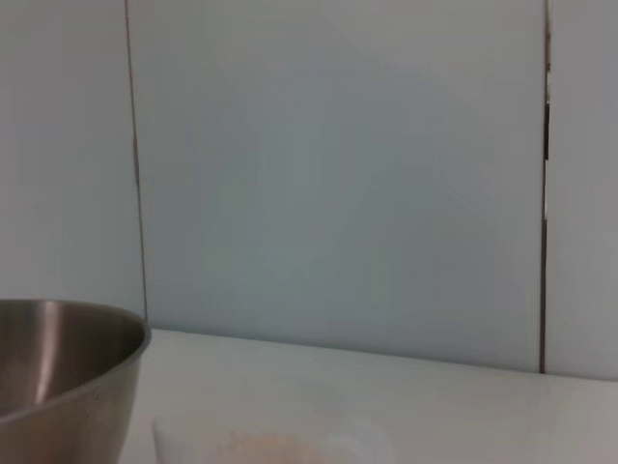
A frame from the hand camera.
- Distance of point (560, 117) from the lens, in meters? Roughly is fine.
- 0.45 m
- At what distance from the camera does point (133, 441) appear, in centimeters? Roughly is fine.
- 37 cm
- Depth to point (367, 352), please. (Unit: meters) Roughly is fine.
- 0.55 m
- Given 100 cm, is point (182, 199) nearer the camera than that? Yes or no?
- yes
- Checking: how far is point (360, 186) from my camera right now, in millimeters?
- 527 mm
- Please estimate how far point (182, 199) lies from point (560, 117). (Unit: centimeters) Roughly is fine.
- 37 cm
